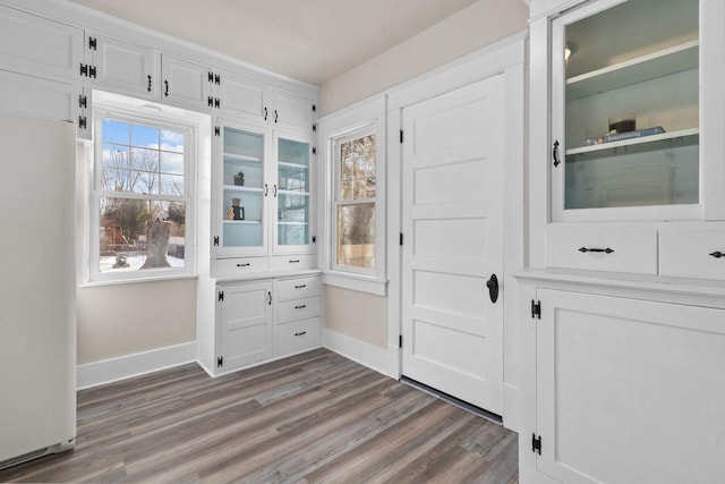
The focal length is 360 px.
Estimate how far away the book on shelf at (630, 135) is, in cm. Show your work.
Edge pixels: (586, 141), (664, 130)
Physical size ≈ 33.6 cm
Size in pixels = √((664 - 586)² + (141 - 130)²) = 79 px
Distance = focal length × physical size / size in pixels = 360 × 33.6 / 79 = 153.1 cm
